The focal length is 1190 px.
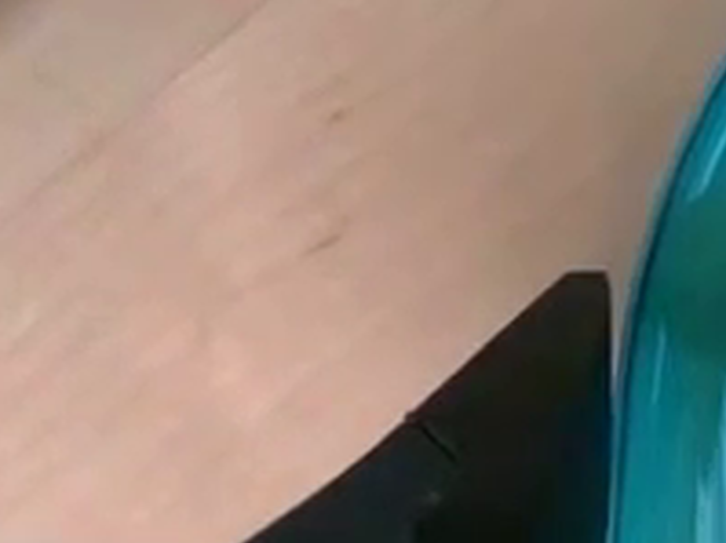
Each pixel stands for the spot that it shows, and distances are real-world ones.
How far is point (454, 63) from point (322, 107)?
14 mm

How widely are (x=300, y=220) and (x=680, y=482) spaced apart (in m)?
0.044

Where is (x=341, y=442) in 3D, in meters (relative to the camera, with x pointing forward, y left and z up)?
(0.124, 0.002, -0.017)

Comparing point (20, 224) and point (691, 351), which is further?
point (20, 224)

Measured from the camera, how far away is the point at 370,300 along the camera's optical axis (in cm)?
11.8

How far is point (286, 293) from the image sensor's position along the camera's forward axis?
0.121 meters

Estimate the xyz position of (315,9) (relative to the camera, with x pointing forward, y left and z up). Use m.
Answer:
(0.110, 0.004, 0.024)

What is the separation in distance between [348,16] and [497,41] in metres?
0.014

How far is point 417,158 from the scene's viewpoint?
11.2 cm

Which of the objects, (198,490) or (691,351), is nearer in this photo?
(691,351)

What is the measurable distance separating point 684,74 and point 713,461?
1.43 inches

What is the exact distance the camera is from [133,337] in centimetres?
12.8

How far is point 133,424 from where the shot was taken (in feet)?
0.430

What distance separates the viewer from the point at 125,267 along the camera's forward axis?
12.5cm

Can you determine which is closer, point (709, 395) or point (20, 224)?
point (709, 395)

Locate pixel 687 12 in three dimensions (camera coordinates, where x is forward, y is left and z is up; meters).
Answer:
(0.099, -0.028, 0.022)

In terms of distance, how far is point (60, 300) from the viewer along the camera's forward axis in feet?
0.423

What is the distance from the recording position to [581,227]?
0.356ft

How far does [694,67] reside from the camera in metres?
0.100

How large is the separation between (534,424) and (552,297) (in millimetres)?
25
